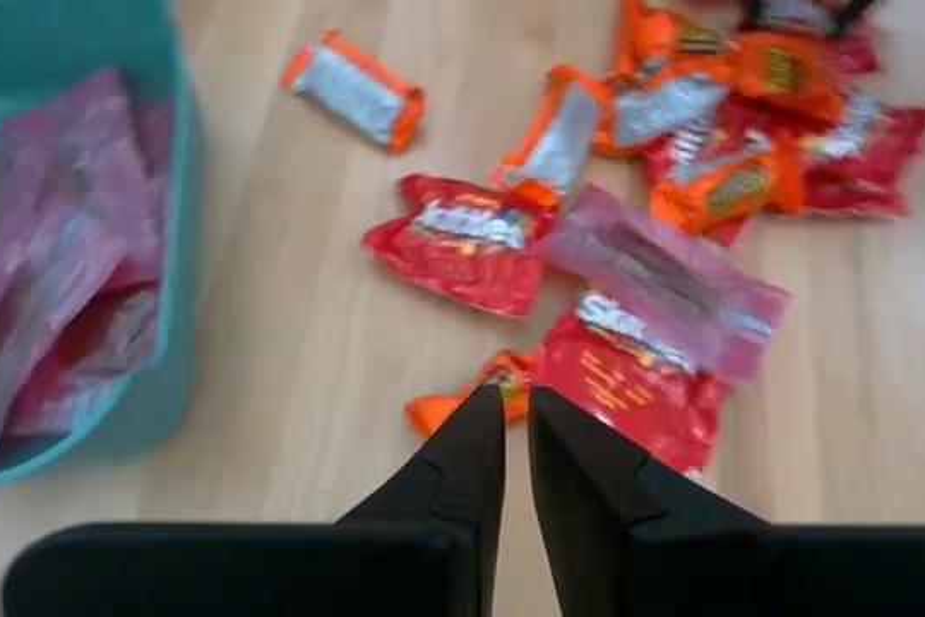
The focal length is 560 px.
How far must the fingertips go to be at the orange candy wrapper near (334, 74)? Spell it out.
Twenty-three centimetres.
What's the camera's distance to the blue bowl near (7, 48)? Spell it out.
Twenty-four centimetres.
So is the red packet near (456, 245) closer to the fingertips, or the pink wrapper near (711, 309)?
The red packet.
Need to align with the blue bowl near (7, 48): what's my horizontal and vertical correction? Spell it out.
Twenty-two centimetres to the left; eight centimetres up.
